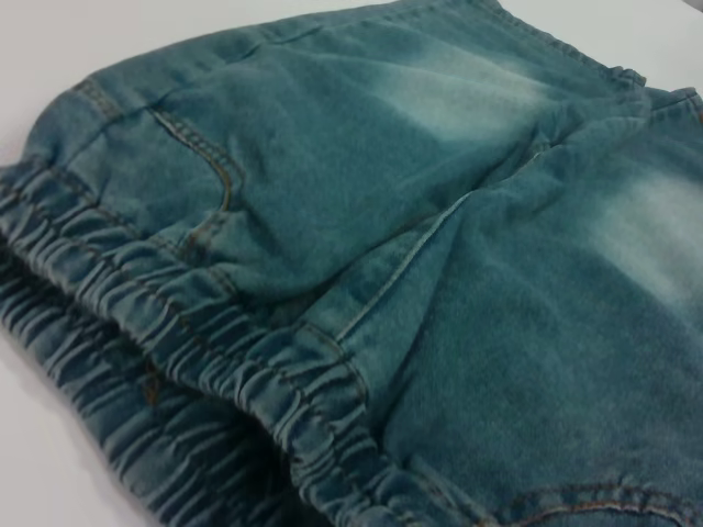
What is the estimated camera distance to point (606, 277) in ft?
1.162

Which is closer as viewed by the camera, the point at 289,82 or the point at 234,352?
the point at 234,352

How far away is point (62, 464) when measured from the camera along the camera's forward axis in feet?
0.704

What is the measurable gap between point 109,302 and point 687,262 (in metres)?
0.320

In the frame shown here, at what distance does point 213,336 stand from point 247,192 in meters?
0.091

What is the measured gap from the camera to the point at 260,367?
23.3 cm

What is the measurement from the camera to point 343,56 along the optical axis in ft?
1.414

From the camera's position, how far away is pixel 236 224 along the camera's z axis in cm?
29.0

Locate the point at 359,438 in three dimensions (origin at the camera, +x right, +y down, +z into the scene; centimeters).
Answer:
(0.6, 6.0, 23.4)

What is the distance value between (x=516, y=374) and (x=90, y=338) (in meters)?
0.170

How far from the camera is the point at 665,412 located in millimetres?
296

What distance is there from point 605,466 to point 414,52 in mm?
317

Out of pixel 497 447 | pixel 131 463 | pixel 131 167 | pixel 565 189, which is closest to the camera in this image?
pixel 131 463

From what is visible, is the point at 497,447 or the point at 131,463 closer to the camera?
the point at 131,463

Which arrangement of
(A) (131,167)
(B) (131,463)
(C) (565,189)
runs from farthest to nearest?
(C) (565,189), (A) (131,167), (B) (131,463)

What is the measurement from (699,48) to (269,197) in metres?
0.596

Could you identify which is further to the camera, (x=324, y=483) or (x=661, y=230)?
(x=661, y=230)

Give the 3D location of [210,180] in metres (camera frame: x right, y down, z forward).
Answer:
(-0.062, -0.040, 0.311)

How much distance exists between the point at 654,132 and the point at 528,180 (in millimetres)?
197

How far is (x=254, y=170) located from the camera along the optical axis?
12.78 inches

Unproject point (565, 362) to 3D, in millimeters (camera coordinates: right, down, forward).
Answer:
(98, 43, 299)

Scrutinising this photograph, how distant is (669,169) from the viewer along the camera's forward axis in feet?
1.538

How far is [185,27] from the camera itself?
413 millimetres
